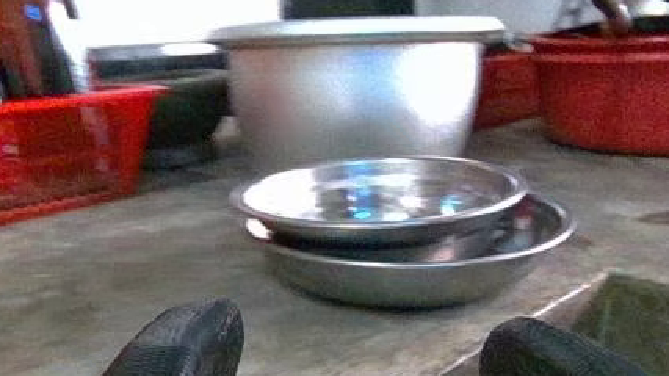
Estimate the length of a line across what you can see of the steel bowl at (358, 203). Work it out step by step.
Real size ≈ 13.5 cm
Opposite edges: (239, 209), (524, 195)
Size in pixels = sqrt((524 - 239)^2 + (209 - 195)^2) = 285 px
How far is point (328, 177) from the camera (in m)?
0.38
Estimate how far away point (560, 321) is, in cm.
29.0
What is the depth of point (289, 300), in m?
0.30
